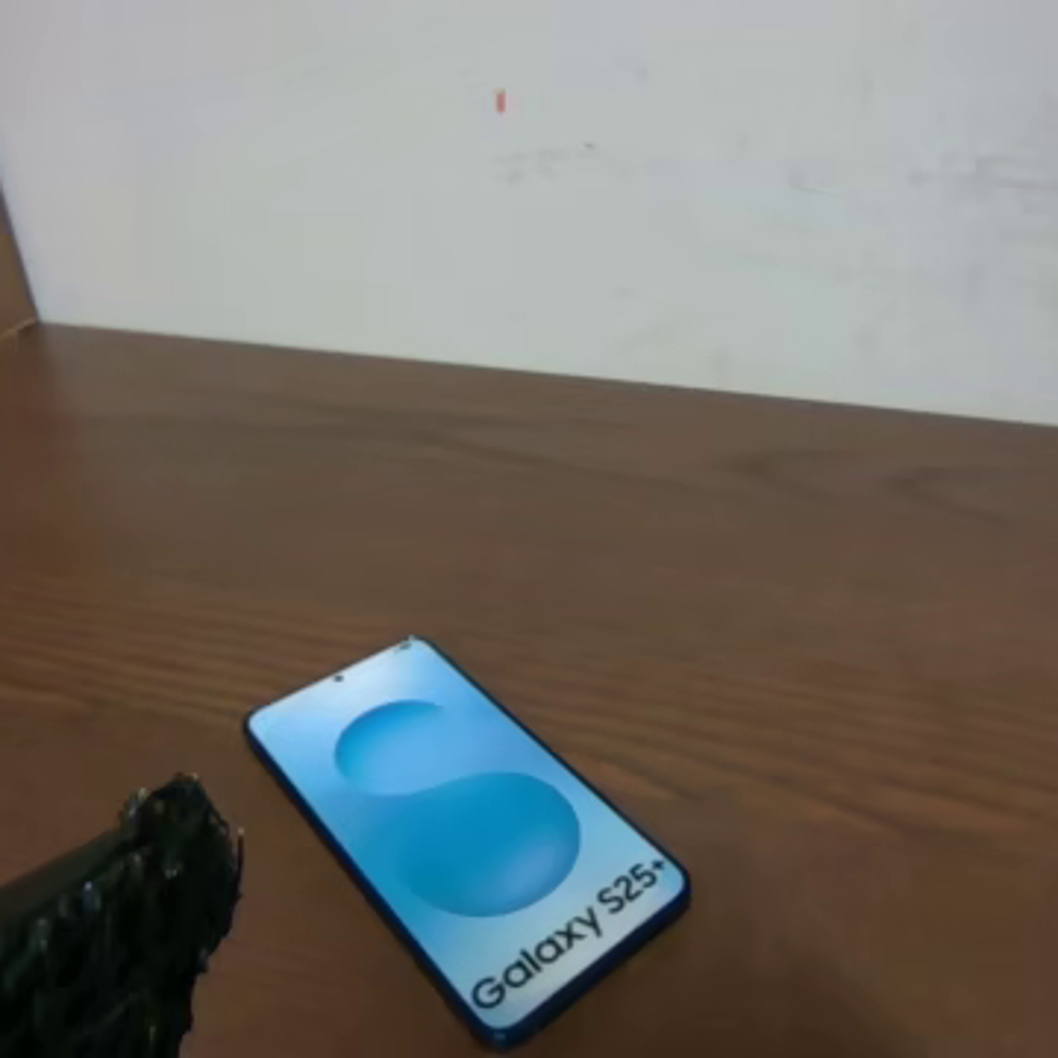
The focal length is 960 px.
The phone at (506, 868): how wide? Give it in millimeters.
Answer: Roughly 73 mm.
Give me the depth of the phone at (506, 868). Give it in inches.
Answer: Roughly 11.1 in.
